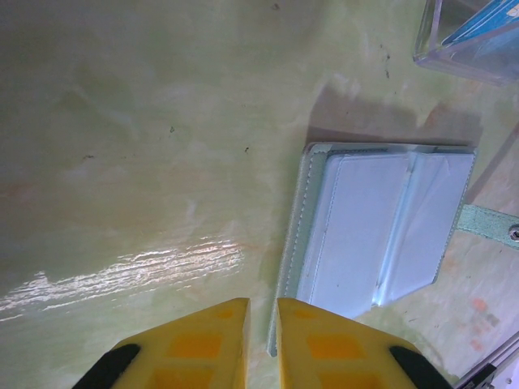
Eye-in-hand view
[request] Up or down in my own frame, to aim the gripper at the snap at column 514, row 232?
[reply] Down.
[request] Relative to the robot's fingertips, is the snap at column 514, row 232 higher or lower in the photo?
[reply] Higher.
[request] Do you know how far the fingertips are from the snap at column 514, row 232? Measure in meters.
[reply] 0.209 m.
